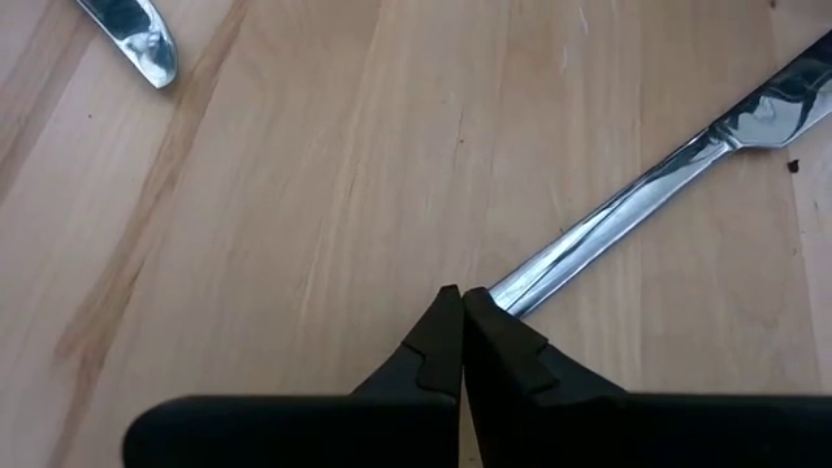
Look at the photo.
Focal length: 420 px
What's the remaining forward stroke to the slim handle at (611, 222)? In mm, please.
Approximately 13 millimetres.
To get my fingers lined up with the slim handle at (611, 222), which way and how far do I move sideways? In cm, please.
For the slim handle at (611, 222): 4.2 centimetres right.
